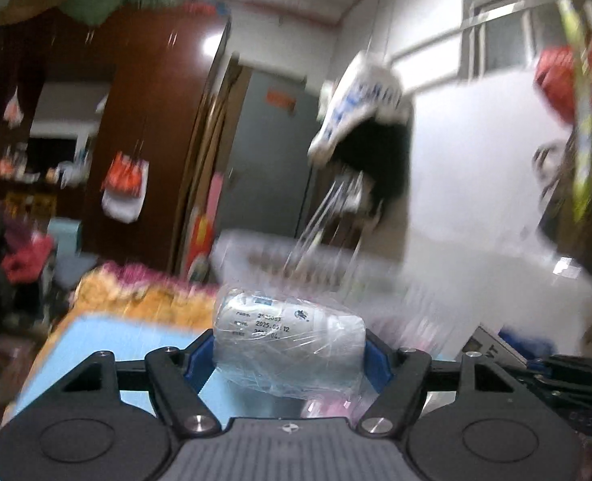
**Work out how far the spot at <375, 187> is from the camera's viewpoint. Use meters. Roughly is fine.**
That's 1.32 m.

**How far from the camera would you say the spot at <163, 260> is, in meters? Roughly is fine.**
Roughly 2.17 m.

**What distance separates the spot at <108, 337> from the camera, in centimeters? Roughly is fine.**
Roughly 28 cm.

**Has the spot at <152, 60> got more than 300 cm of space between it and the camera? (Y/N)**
N

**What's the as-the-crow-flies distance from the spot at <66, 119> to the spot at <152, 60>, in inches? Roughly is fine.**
Around 43 in, point to point.

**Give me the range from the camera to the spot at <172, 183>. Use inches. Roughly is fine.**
Depth: 83 in.

